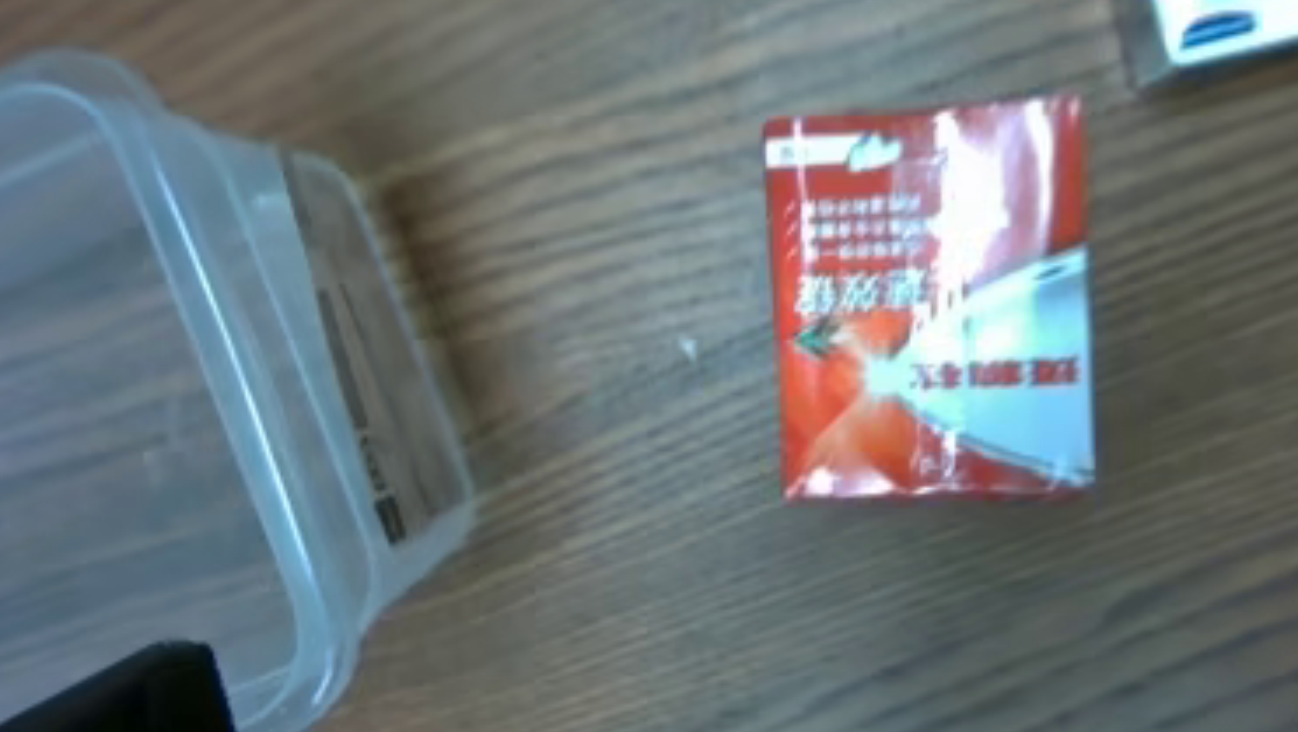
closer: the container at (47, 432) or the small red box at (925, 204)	The small red box.
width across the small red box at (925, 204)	2.7 inches.
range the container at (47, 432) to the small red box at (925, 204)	10.0 inches.
